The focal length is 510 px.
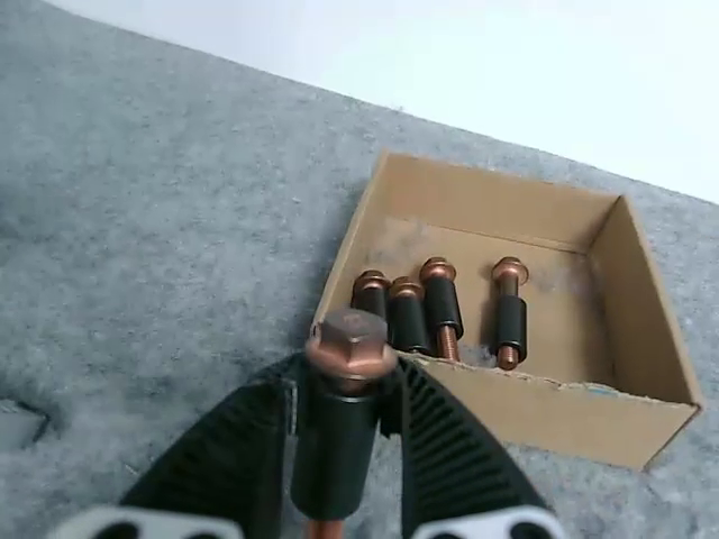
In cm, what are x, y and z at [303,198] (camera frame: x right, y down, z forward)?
(-5.0, -5.2, 36.5)

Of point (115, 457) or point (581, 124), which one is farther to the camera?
point (581, 124)

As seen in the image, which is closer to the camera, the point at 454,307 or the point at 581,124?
the point at 454,307

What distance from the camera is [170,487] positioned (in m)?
0.08

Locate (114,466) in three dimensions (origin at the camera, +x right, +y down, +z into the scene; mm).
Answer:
(-103, 78, 203)

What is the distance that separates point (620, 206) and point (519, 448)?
0.16 meters

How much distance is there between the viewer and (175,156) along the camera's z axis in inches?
15.33

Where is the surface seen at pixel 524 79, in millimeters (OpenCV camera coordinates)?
(126, -159, 423)

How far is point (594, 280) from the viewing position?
12.28 inches

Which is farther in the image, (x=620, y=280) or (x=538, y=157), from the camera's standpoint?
(x=538, y=157)

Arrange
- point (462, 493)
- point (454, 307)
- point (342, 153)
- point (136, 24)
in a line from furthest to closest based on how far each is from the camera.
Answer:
point (136, 24)
point (342, 153)
point (454, 307)
point (462, 493)

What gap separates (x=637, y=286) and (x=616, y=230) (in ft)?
0.17

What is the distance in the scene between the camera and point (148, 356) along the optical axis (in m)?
0.24

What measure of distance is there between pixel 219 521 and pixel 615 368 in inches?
9.47

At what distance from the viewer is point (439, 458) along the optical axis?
0.296ft

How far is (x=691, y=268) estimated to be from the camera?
34.9cm

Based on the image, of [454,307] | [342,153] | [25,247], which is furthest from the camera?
[342,153]

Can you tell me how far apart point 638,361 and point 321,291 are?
166 mm

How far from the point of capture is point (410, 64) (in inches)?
17.83

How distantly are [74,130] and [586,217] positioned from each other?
387 millimetres

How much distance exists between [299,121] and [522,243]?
9.20 inches

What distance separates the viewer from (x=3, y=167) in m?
0.35

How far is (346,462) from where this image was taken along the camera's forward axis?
4.72 inches
